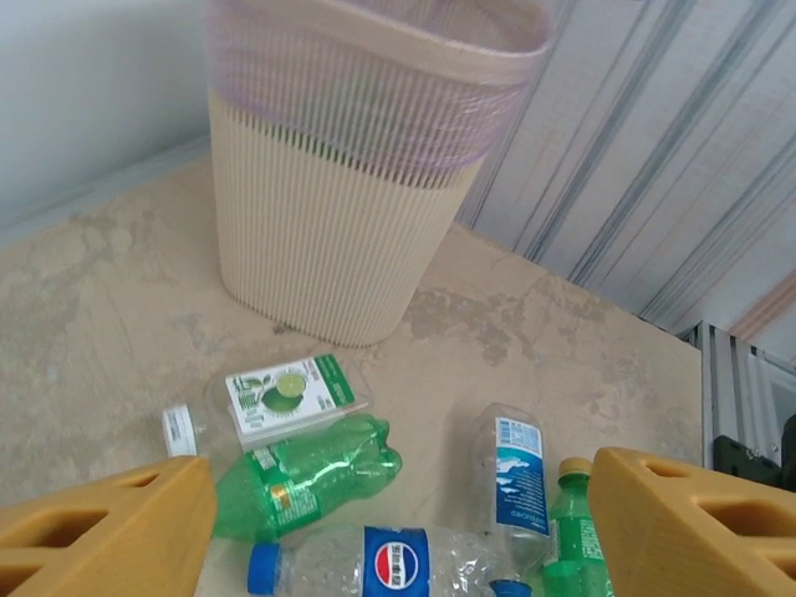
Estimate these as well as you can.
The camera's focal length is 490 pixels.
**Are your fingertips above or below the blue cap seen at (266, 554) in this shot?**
above

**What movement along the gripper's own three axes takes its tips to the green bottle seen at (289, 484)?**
7.1 cm left, 18.1 cm down and 16.3 cm forward

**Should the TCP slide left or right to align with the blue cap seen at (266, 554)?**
left

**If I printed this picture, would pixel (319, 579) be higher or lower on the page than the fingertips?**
lower

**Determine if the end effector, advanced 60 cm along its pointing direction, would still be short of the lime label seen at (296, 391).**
no

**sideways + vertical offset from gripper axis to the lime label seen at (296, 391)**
8.0 cm left and 16.8 cm down

